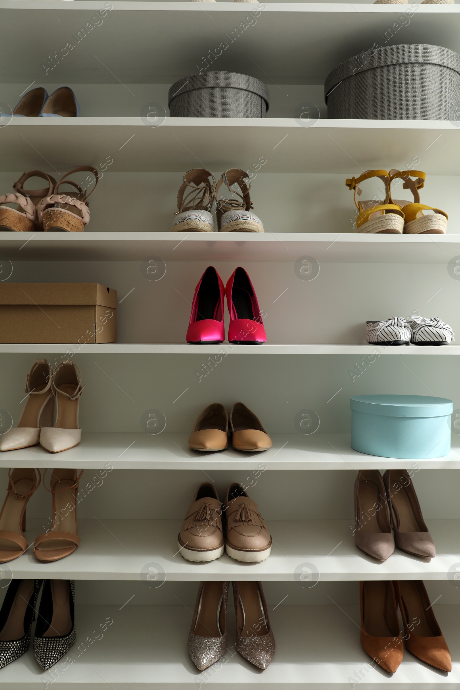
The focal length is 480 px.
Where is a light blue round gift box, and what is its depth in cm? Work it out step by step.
Location: (400, 426)
Edges: (352, 423), (449, 428)
Apparent span = √((449 − 352)² + (428 − 423)²) = 97 px
Actual span ≈ 19.0 cm
Distance = focal length × actual span ÷ apparent span = 480 × 19.0 ÷ 97 = 94.0 cm
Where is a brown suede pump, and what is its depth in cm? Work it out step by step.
Location: (381, 624)
Edges: (373, 581), (389, 672)
Apparent span = √((389 − 373)² + (672 − 581)²) = 92 px
Actual span ≈ 18.9 cm
Distance = focal length × actual span ÷ apparent span = 480 × 18.9 ÷ 92 = 98.6 cm
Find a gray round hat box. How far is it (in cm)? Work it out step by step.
Location: (218, 96)
Edges: (168, 96), (268, 96)
Apparent span = 268 − 168 = 100 px
Actual span ≈ 20.0 cm
Distance = focal length × actual span ÷ apparent span = 480 × 20.0 ÷ 100 = 96.0 cm
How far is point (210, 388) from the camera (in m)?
1.138
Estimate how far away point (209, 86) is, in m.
0.952
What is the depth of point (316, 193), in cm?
113.7
